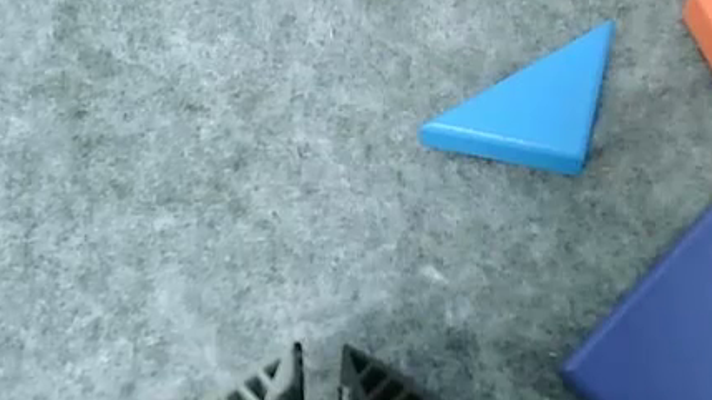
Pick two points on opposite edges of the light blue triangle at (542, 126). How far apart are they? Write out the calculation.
True size ≈ 2.3 cm
Edge pixels: (512, 73), (568, 172)
Size in pixels = √((568 - 512)² + (172 - 73)²) = 114 px
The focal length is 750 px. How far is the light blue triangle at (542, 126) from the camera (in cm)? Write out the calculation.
Distance = focal length · true size / size in pixels = 750 · 2.3 / 114 = 15.1 cm
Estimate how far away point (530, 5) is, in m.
0.159
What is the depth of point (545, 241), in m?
0.150
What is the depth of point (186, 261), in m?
0.150
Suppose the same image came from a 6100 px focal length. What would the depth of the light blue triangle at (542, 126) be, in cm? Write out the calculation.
Distance = focal length · true size / size in pixels = 6100 · 2.3 / 114 = 123.1 cm
